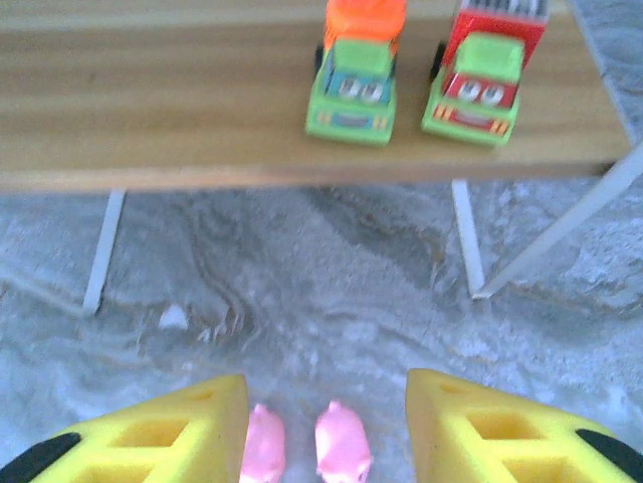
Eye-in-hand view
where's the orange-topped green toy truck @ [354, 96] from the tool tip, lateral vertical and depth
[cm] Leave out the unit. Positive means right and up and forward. 0.9, 6.1, 6.3
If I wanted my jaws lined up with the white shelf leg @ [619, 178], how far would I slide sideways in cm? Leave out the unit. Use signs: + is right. 10.5
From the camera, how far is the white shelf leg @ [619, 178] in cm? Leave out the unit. 13.9
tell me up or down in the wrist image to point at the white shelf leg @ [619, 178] up
